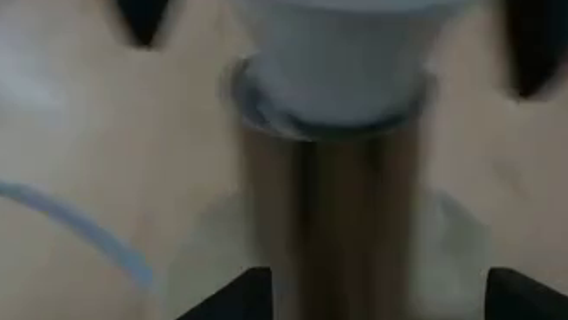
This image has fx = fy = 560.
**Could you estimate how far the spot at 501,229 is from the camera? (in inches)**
7.1 inches

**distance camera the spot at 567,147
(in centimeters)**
20.9 centimeters

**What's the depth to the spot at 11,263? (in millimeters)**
185 millimeters

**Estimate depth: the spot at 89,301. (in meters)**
0.170 meters

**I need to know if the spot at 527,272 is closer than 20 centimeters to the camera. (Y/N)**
Y

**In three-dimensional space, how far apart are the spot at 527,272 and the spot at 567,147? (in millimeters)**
69 millimeters

